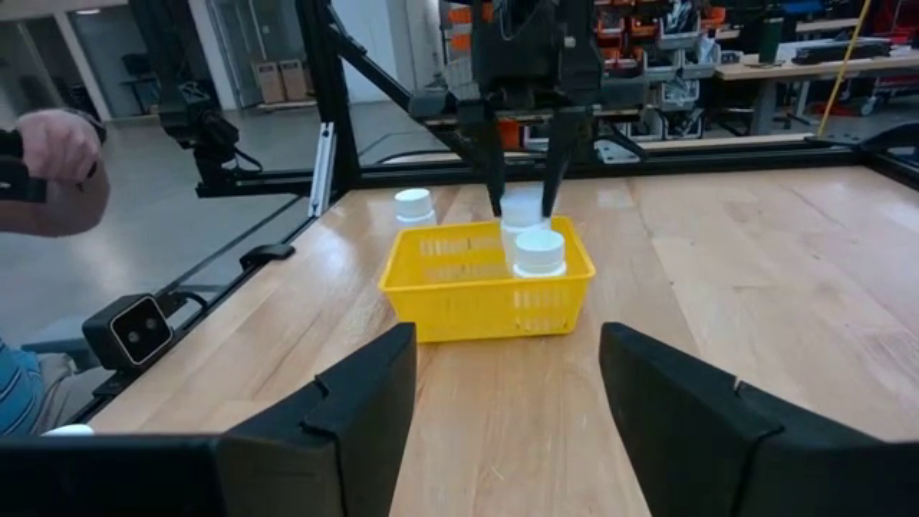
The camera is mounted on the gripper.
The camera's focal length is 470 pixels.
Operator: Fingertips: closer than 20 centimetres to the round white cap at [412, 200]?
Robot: No.
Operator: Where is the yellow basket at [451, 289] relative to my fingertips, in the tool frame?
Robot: Left: 1.8 centimetres, down: 7.7 centimetres and forward: 20.0 centimetres.
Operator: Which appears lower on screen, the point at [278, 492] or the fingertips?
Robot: The point at [278, 492].
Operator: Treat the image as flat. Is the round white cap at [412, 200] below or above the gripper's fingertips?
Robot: Above.
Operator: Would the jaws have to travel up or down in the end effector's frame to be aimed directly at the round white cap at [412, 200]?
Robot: Down.
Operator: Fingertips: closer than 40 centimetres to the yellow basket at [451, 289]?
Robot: Yes.
